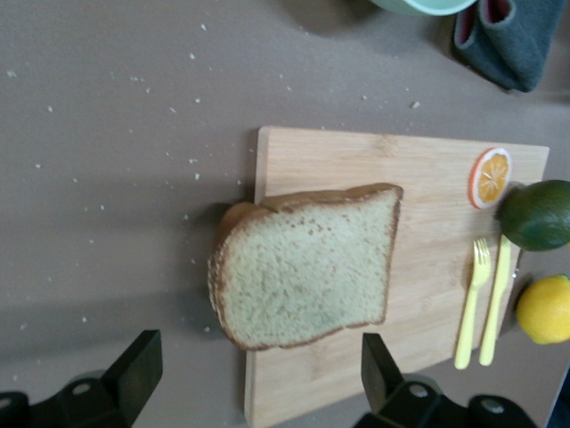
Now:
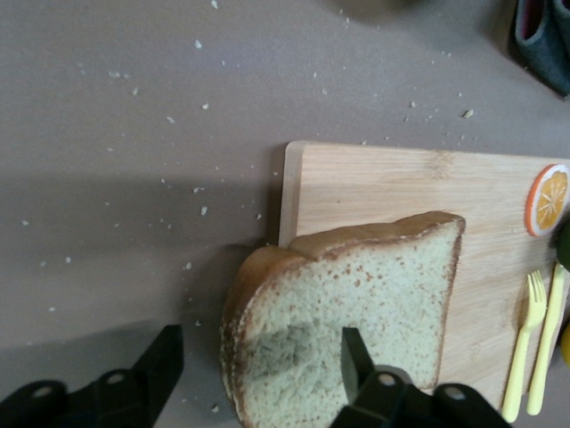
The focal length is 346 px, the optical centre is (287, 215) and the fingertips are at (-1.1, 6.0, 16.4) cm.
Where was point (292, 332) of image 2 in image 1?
[260, 265]
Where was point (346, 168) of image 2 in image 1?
[304, 146]
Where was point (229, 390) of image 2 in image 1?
[214, 304]
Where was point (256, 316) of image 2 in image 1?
[232, 250]
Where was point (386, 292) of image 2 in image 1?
[335, 241]
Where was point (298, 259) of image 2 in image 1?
[263, 210]
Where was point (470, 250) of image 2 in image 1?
[417, 216]
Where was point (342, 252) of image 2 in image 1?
[297, 208]
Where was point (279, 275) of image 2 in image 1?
[248, 221]
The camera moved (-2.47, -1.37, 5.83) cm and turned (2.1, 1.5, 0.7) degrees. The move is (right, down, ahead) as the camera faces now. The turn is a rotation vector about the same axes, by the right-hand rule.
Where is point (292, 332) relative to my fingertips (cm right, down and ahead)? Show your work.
In image 1: (260, 265)
Lens distortion: small
Without the rotation = (260, 265) rotated by (-2.1, -1.5, -0.7) degrees = (251, 279)
Disparity in y = 279 - 332 = -53 px
Pixels from centre = 279 - 215 = 64 px
Depth = (focal length * move down - pixels from centre * move ahead) / disparity = (346 * (-1.37) - 64 * 5.83) / (-53) = (-474.02 - 373.12) / (-53) = -847.14 / (-53) = 16.0 cm
Right of the camera = (x - centre x) * depth / focal length = (292 - 287) * 16.0 / 346 = 0.2 cm
Down from the camera = (y - centre y) * depth / focal length = (332 - 215) * 16.0 / 346 = 5.4 cm
Offset = (right, down, depth) - fingertips = (0.2, 5.4, 16.0) - (-1.1, 6.0, 16.4) = (1.3, -0.6, -0.4) cm
Between the fingers? yes
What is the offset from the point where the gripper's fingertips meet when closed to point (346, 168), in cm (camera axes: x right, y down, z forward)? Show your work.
In image 1: (304, 146)
Lens distortion: small
Without the rotation = (304, 146) rotated by (-2.1, -1.5, -0.7) degrees = (294, 159)
Disparity in x = 294 - 346 = -52 px
Pixels from centre = 294 - 287 = 7 px
Depth = (focal length * move right - pixels from centre * move ahead) / disparity = (346 * (-2.47) - 7 * 5.83) / (-52) = (-854.62 - 40.81) / (-52) = -895.43 / (-52) = 17.2 cm
Right of the camera = (x - centre x) * depth / focal length = (346 - 287) * 17.2 / 346 = 2.9 cm
Down from the camera = (y - centre y) * depth / focal length = (168 - 215) * 17.2 / 346 = -2.3 cm
Offset = (right, down, depth) - fingertips = (2.9, -2.3, 17.2) - (-1.1, 6.0, 16.4) = (4.0, -8.3, 0.8) cm
Between the fingers? no
